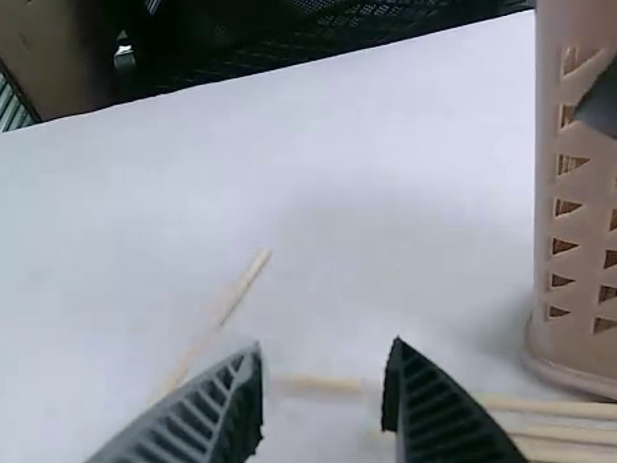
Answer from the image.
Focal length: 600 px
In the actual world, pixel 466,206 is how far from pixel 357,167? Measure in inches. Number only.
2.3
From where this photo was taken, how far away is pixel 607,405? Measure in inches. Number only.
8.1
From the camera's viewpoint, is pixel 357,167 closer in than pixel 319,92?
Yes.
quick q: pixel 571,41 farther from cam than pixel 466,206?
No.
